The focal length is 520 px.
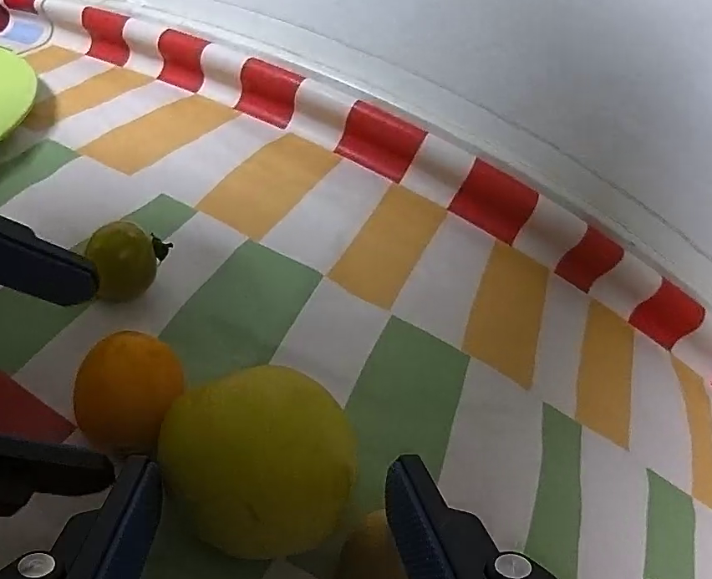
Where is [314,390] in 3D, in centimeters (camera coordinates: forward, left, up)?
(12.2, 1.0, -2.4)

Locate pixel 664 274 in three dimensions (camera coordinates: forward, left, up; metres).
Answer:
(0.276, -0.191, 0.013)

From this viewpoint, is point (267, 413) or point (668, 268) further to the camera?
point (668, 268)

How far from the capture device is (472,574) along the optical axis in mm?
75

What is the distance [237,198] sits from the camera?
24.0cm

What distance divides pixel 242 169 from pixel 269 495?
0.637 feet

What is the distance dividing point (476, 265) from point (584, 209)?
0.081m

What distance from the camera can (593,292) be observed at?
29.6cm

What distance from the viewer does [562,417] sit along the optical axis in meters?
0.212

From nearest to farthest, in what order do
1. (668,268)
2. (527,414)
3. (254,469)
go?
(254,469) < (527,414) < (668,268)

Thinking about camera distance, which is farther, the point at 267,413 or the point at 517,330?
the point at 517,330

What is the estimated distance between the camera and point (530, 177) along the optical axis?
28.4cm

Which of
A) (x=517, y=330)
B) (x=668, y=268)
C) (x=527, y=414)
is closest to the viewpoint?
(x=527, y=414)

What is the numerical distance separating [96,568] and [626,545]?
0.198m

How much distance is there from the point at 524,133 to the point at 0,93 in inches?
11.84

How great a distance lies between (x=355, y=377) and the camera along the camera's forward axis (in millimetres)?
186

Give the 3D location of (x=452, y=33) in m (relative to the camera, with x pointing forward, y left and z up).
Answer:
(0.267, -0.060, 0.146)

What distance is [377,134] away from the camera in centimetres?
28.9

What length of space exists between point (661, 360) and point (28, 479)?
1.073 ft

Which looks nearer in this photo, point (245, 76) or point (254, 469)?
point (254, 469)

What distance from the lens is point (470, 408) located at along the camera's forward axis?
0.195 metres

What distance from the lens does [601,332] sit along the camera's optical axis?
0.273 metres
